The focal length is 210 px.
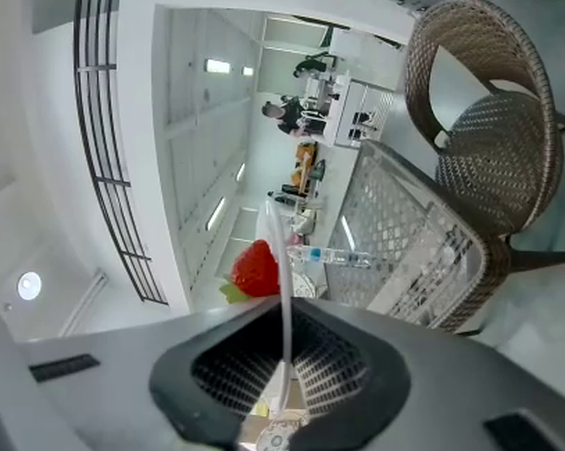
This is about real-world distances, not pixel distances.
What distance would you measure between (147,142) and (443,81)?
2539mm

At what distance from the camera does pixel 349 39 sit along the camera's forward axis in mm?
2889

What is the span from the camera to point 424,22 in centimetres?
27.7

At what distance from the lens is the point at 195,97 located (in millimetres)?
2685

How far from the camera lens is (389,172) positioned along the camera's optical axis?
50.5cm

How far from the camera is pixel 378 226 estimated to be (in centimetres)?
54.9

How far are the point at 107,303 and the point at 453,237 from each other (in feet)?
16.947

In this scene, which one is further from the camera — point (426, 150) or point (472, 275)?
point (426, 150)

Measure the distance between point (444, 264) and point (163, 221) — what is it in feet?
9.235

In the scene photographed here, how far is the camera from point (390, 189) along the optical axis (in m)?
0.494

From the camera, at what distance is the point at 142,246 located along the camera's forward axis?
3.038 m

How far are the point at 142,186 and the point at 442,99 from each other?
2.873 meters

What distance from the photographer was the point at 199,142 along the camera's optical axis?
3.318 m

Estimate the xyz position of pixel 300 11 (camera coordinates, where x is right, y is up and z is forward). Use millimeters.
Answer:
(133, 1674, 1141)

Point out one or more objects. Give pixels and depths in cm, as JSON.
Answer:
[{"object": "plate", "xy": [304, 285], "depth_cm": 180.0}]

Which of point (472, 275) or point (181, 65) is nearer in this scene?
point (472, 275)

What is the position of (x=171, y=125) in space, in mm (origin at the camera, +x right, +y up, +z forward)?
(-1419, 1212, 2274)

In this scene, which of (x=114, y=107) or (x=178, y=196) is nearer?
(x=114, y=107)
